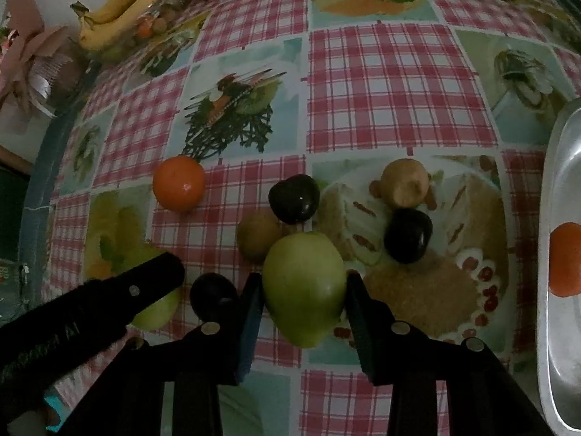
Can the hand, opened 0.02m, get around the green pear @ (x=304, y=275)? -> no
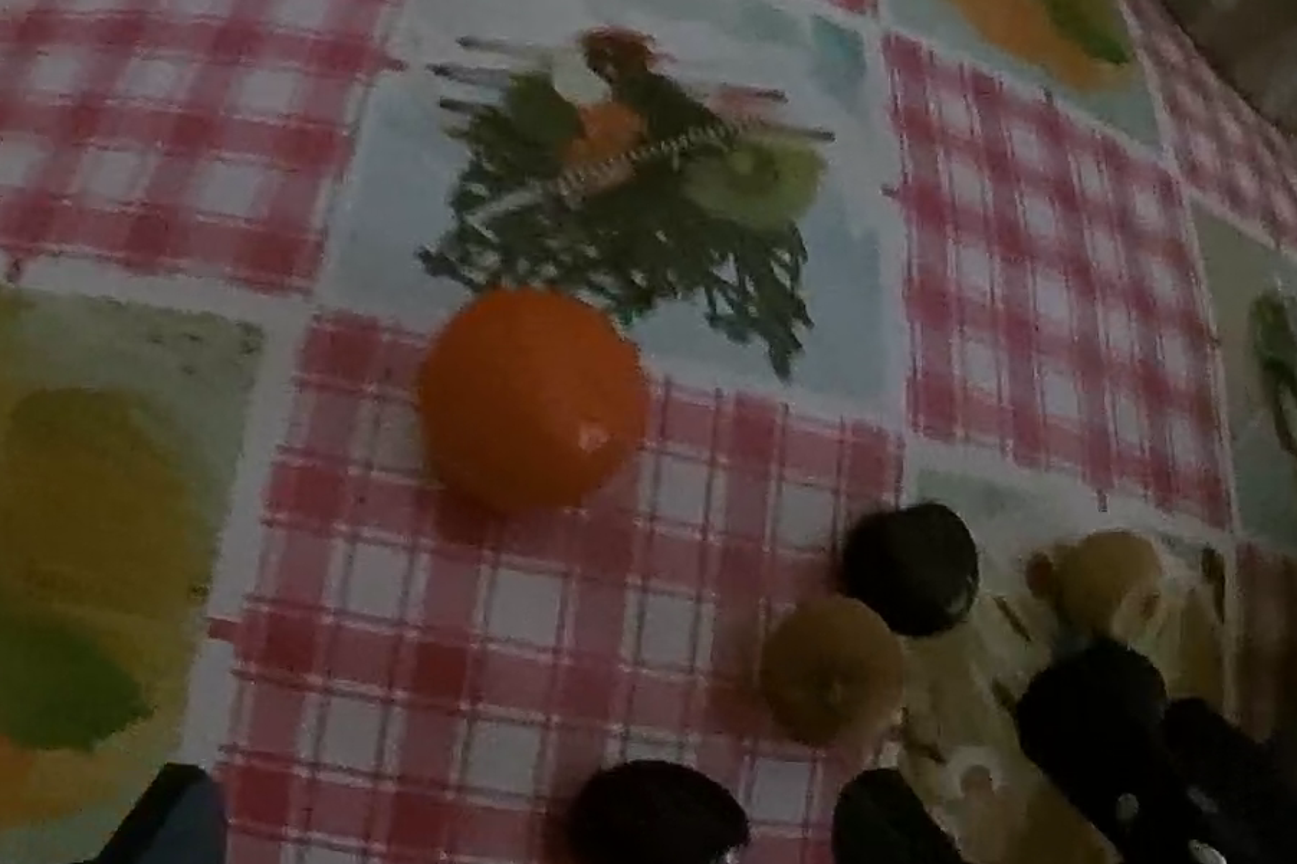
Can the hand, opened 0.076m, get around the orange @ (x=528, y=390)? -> yes
